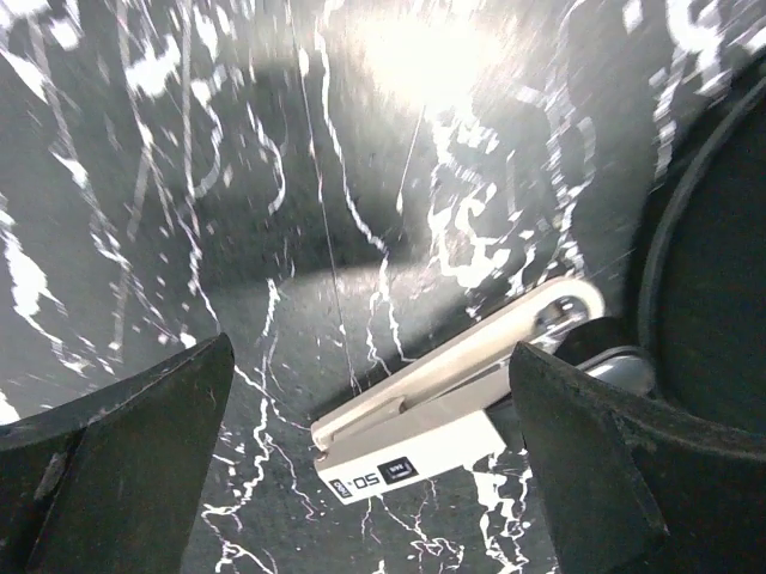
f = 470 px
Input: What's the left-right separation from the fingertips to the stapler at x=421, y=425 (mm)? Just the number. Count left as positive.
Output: -21
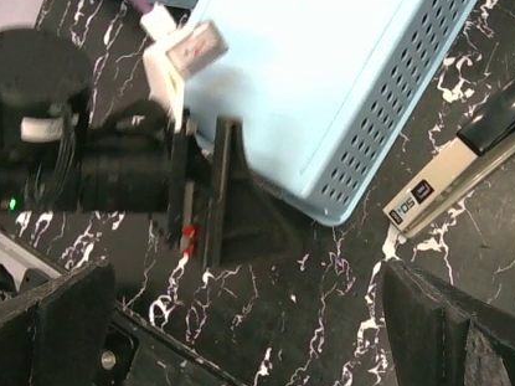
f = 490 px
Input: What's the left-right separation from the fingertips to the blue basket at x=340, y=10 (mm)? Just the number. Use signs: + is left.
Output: -64
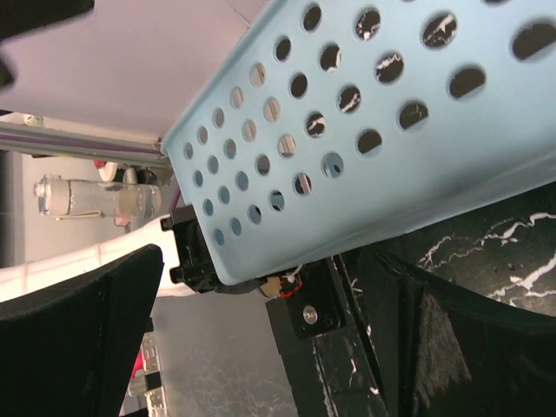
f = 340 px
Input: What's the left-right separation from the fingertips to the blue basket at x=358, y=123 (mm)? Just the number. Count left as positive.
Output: -33
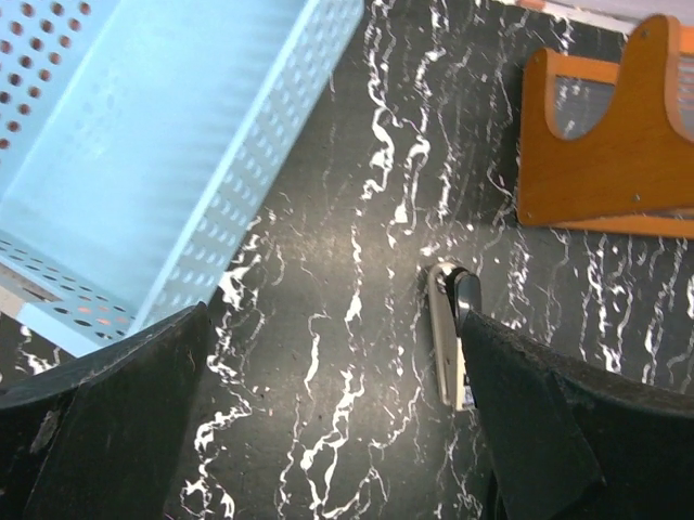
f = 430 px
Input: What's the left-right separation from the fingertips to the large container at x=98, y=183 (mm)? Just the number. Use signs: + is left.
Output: 199
